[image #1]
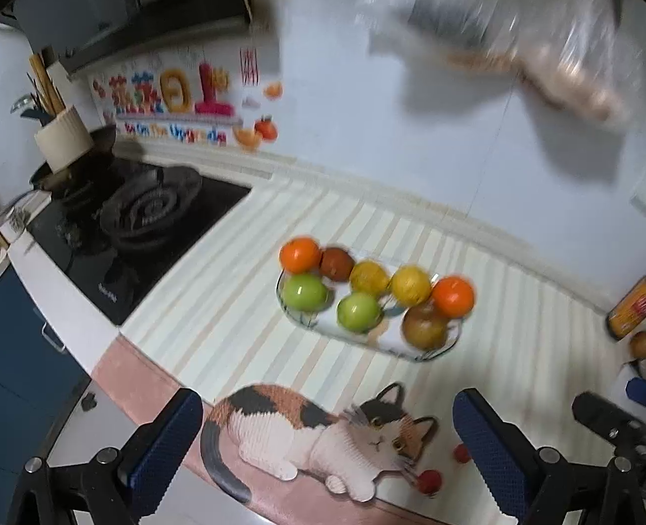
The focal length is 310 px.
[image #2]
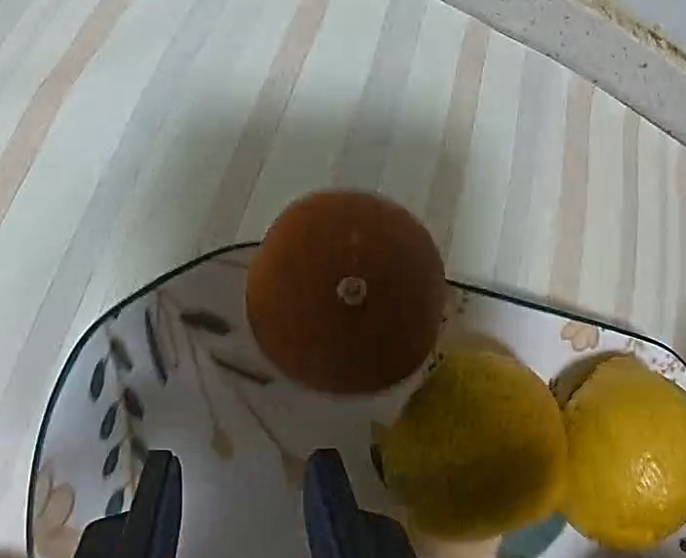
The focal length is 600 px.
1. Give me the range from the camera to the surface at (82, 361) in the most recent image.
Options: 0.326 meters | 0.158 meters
0.158 meters
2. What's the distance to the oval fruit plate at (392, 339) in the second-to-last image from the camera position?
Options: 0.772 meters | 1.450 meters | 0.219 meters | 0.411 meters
0.411 meters
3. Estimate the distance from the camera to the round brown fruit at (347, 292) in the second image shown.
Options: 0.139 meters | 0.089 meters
0.139 meters
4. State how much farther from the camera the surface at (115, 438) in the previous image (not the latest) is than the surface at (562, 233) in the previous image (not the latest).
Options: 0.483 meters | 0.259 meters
0.483 meters
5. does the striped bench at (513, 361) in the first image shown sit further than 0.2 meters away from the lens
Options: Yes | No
Yes
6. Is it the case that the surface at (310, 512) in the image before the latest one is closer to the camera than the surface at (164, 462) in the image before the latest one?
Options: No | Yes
No
